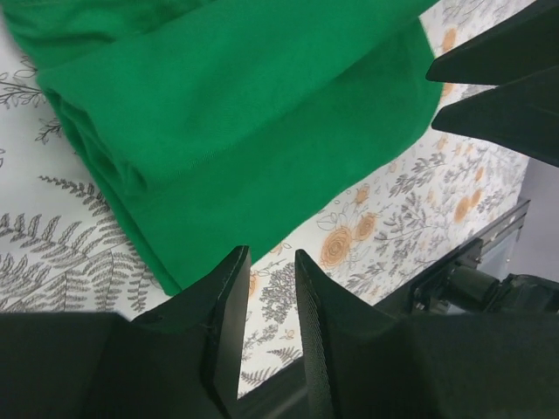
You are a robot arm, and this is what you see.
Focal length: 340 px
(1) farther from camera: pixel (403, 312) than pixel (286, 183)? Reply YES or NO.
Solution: YES
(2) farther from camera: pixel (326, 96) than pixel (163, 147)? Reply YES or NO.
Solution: YES
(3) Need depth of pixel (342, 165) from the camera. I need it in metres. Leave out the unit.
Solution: 0.219
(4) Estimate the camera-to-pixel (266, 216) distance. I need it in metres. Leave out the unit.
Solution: 0.205
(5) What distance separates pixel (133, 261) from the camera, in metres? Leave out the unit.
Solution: 0.200
